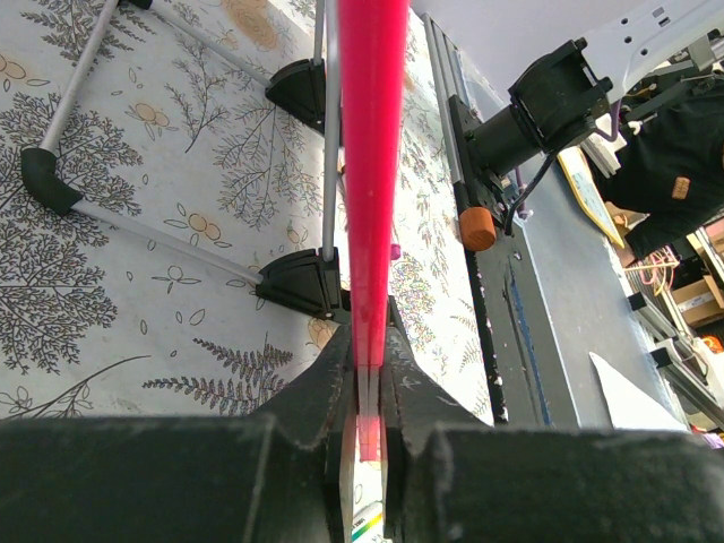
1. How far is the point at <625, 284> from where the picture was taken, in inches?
34.4
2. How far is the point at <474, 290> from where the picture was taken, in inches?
16.1
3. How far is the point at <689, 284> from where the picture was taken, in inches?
143.3
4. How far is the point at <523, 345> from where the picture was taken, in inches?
16.5
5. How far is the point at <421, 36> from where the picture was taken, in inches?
26.2
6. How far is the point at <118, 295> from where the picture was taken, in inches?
7.1
